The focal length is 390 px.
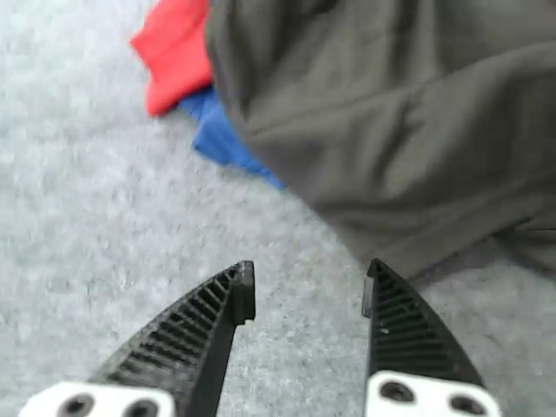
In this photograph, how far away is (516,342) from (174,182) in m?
0.179

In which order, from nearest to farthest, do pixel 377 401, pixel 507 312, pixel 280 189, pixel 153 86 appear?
pixel 377 401
pixel 507 312
pixel 280 189
pixel 153 86

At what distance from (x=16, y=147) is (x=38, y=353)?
0.130 m

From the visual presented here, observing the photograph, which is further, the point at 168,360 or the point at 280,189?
the point at 280,189

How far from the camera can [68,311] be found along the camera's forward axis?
20.9 centimetres

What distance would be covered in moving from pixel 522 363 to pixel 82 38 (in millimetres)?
314

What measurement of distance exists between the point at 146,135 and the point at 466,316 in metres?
0.192

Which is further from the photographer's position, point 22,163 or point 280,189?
point 22,163

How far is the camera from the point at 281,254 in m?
0.194

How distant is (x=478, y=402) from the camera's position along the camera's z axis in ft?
0.236

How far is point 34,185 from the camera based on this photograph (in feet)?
0.788

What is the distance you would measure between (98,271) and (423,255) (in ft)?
0.536

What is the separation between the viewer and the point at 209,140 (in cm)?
20.3

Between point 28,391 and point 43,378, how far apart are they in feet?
0.033

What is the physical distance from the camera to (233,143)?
206 mm

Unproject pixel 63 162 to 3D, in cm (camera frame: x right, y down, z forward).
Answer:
(-12.5, -2.5, 24.1)

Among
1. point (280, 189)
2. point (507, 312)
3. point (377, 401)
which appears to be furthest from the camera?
point (280, 189)

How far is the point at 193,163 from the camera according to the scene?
0.727 ft

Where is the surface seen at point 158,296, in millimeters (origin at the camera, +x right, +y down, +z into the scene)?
(-56, 46, 200)

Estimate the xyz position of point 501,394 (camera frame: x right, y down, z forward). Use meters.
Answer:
(0.094, 0.077, 0.159)

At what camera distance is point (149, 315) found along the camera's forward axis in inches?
7.79

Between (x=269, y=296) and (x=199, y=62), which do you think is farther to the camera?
(x=199, y=62)

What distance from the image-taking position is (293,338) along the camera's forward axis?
0.181m
